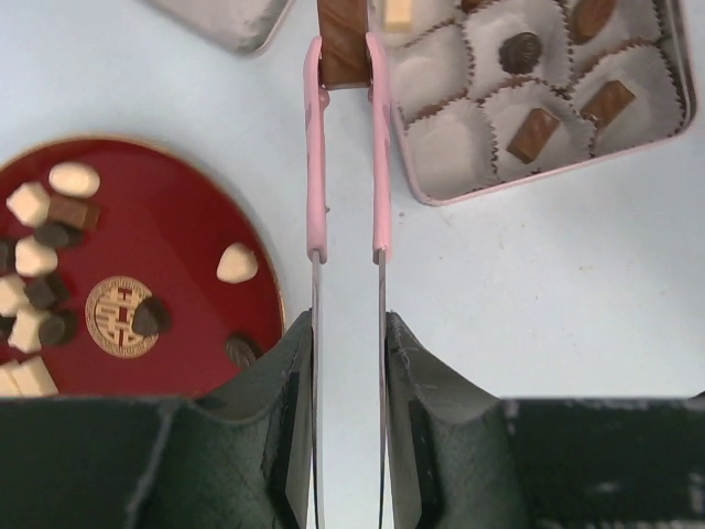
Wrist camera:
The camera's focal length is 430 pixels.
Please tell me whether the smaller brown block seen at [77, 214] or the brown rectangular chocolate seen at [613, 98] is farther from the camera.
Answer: the smaller brown block
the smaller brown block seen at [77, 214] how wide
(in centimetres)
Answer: roughly 2.2 cm
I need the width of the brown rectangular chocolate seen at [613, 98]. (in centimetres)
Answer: roughly 2.1 cm
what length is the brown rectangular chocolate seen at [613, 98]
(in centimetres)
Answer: roughly 3.2 cm
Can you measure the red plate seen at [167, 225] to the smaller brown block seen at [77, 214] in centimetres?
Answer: roughly 7.2 cm
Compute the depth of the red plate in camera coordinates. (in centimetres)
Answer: roughly 35.4 cm
